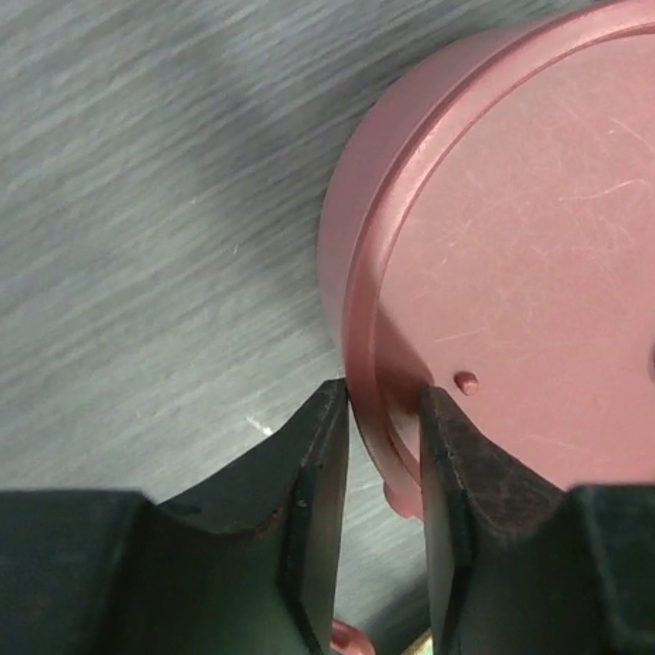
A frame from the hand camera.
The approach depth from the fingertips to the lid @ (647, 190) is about 3 centimeters.
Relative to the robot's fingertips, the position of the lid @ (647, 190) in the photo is higher.
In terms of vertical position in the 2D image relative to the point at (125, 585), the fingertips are further up.
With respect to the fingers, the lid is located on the right.
